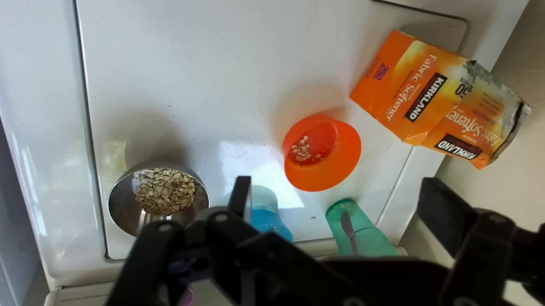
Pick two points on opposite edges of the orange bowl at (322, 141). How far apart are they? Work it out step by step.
True size ≈ 11.5 cm
Edge pixels: (321, 114), (321, 190)
Apparent size = 190 - 114 = 76 px
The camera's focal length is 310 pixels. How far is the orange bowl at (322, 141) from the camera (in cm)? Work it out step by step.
Distance = focal length × true size / apparent size = 310 × 11.5 / 76 = 46.9 cm
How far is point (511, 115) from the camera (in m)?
0.37
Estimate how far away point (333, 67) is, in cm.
42.6
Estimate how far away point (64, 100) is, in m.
0.36
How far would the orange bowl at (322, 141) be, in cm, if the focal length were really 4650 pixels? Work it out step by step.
Distance = focal length × true size / apparent size = 4650 × 11.5 / 76 = 703.6 cm
